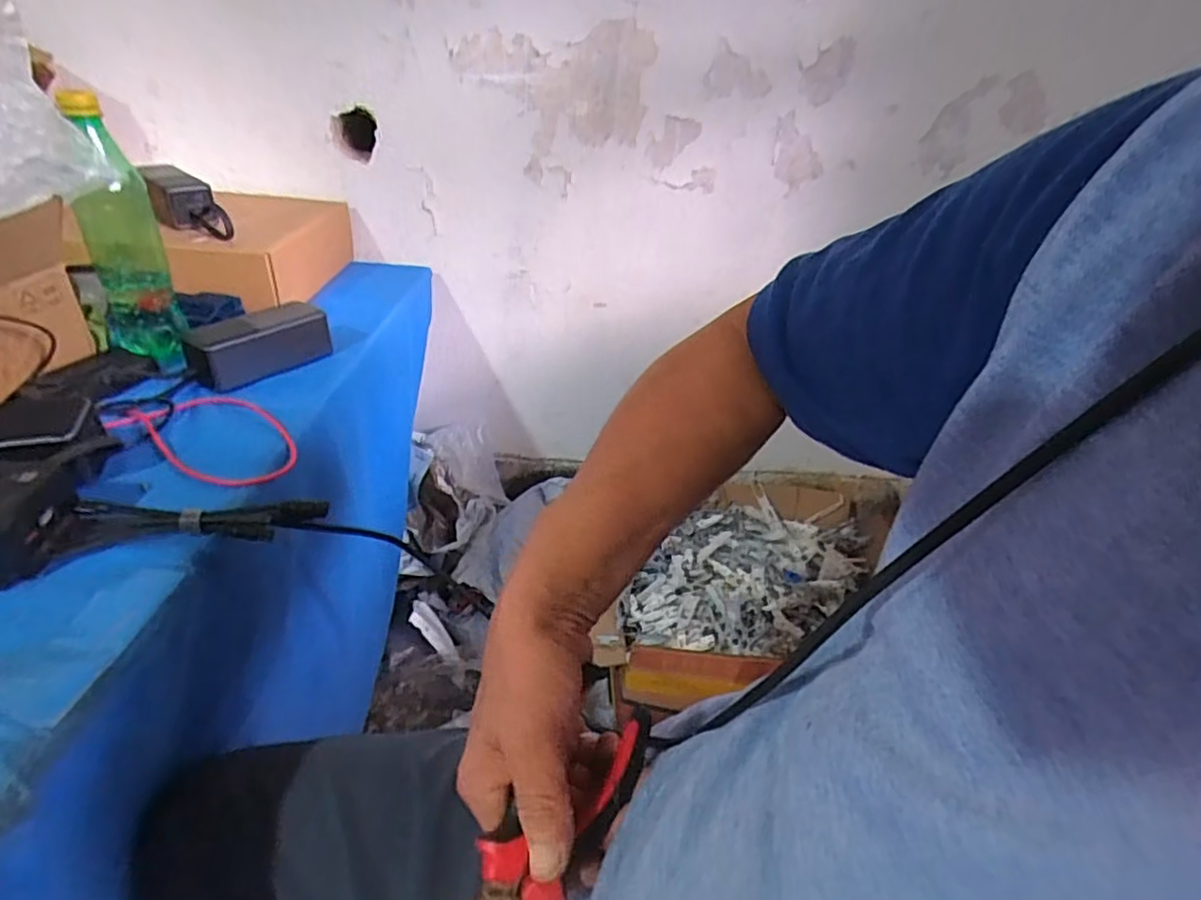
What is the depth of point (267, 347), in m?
0.62
